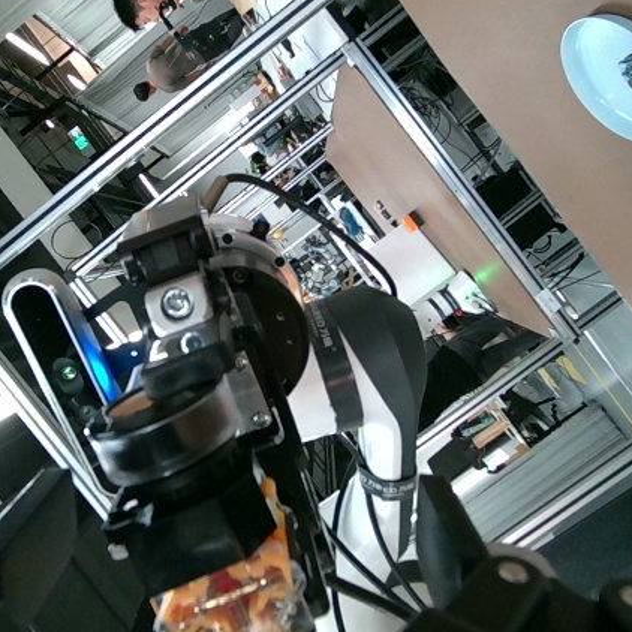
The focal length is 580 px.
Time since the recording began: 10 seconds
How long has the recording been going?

10 seconds.

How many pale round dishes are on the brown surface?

Just one.

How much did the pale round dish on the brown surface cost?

The photo can't tell me what the dish cost.

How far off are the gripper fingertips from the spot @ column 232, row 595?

3.1 centimetres

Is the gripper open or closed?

I can't tell from this view.

